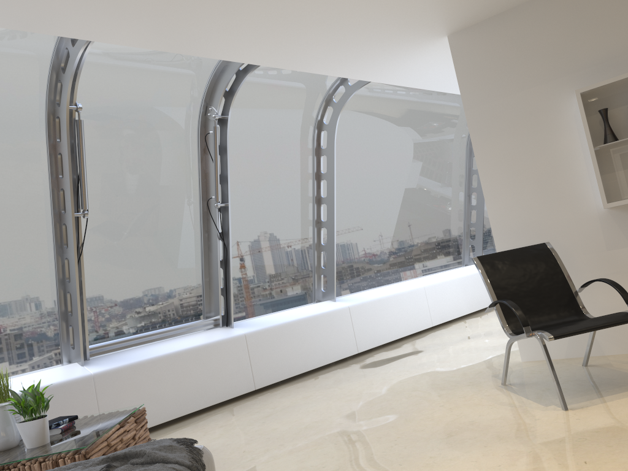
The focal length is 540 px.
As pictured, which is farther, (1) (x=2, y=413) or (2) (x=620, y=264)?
(2) (x=620, y=264)

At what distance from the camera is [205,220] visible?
567 centimetres

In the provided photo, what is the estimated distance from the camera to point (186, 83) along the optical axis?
17.1 ft

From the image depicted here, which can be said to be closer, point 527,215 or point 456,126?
point 527,215

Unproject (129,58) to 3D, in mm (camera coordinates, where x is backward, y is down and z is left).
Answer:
(-4652, -1513, 1582)

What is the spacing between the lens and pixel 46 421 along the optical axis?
3082mm

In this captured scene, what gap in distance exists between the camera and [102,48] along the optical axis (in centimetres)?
443

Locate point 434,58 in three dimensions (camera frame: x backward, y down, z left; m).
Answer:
(-5.31, -1.73, -1.18)

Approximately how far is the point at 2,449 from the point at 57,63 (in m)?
2.87

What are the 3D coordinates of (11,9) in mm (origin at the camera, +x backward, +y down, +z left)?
(-3142, -1306, 1745)

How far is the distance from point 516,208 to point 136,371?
3539 mm

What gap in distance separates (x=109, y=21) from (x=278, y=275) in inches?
143

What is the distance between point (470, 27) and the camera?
15.4ft

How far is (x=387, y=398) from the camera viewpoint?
426cm

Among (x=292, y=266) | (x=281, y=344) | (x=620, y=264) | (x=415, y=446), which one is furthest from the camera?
(x=292, y=266)

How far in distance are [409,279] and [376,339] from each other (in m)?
1.64

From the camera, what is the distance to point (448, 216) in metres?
8.83

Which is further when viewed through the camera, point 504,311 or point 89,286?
point 89,286

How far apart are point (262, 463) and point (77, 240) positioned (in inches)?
101

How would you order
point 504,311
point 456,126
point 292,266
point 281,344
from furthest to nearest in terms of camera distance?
point 456,126, point 292,266, point 281,344, point 504,311

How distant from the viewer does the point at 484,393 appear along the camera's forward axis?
3857mm

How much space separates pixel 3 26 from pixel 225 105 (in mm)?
2318

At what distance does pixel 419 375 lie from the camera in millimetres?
4890
